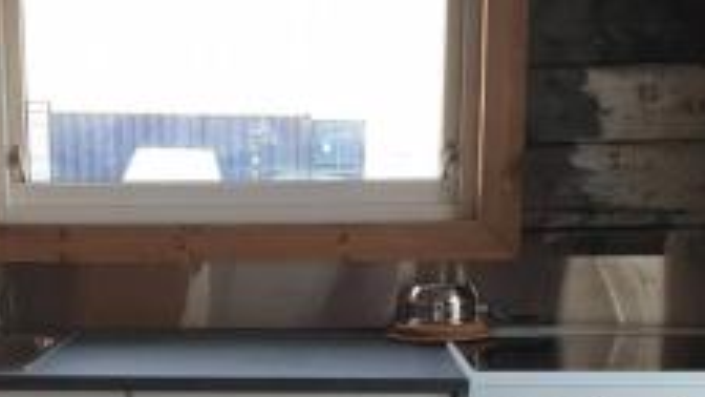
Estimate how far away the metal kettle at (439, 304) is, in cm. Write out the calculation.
Endpoints: (395, 306), (486, 306)
Physical size ≈ 18.4 cm
Size in the image = 486 - 395 = 91 px
Focal length ≈ 1250 px
Distance from the camera = focal length * physical size / size in the image = 1250 * 18.4 / 91 = 252.7 cm
